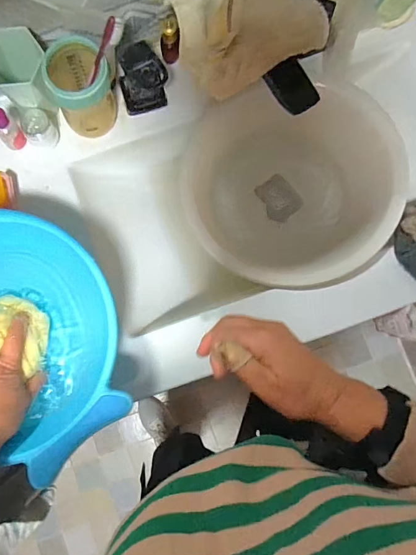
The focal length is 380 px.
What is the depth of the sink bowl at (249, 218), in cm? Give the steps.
Opposite edges: (180, 185), (408, 185)
Real size ≈ 33.7 cm
Size in pixels = 408 − 180 = 228 px
Distance = focal length × real size / size in pixels = 380 × 33.7 / 228 = 56.2 cm
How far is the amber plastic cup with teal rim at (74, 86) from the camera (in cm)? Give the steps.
Opposite edges: (57, 39), (107, 133)
Real size ≈ 13.5 cm
Size in pixels = √((107 − 57)² + (133 − 39)²) = 106 px
Distance = focal length × real size / size in pixels = 380 × 13.5 / 106 = 48.4 cm
